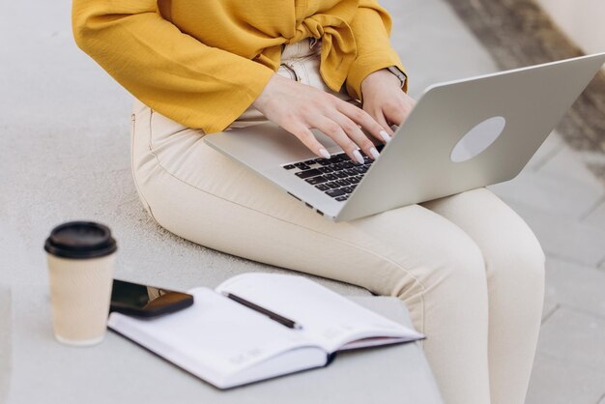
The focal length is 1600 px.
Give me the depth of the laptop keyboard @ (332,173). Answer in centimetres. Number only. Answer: 181.5
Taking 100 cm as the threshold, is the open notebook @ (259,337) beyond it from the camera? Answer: yep
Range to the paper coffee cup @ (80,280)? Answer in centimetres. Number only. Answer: 144.7
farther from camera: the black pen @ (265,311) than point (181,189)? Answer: nope
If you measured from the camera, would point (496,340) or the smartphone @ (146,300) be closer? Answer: smartphone @ (146,300)
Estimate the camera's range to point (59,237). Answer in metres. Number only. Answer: 1.436
